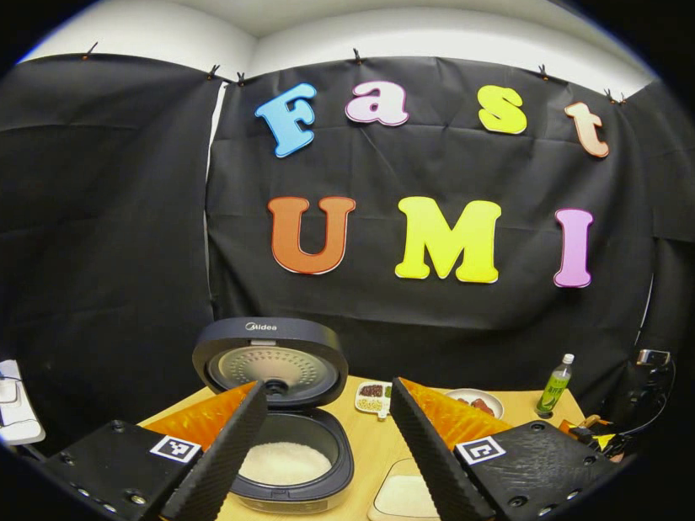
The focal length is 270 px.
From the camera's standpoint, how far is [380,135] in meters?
0.815

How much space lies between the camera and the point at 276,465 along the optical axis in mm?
314

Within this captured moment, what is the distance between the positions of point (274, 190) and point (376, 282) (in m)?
0.526

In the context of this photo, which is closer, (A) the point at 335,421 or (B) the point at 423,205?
(A) the point at 335,421

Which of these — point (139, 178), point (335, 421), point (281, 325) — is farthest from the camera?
point (139, 178)

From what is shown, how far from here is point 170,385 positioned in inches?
31.28

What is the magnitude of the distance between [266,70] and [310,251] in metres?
0.984

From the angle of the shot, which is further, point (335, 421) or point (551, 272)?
point (551, 272)

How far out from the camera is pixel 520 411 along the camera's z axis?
487mm

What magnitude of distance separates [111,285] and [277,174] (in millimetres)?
746

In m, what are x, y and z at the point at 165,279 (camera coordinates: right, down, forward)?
(-0.657, 0.072, 0.812)

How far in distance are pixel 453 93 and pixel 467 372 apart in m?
1.105

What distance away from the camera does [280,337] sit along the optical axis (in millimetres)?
277

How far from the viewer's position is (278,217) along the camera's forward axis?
0.936m

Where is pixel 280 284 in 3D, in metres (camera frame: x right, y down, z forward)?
(-0.240, 0.097, 0.947)

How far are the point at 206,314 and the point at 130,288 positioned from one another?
35.4cm

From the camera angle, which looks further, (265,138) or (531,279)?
(265,138)

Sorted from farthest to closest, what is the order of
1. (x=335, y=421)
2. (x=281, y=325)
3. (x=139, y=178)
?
(x=139, y=178), (x=335, y=421), (x=281, y=325)

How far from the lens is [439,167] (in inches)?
30.70

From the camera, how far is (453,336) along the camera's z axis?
80.6cm

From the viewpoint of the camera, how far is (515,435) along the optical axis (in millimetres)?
63

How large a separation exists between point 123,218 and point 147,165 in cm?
22.8

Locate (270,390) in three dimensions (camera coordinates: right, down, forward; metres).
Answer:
(-0.119, 0.232, 0.363)
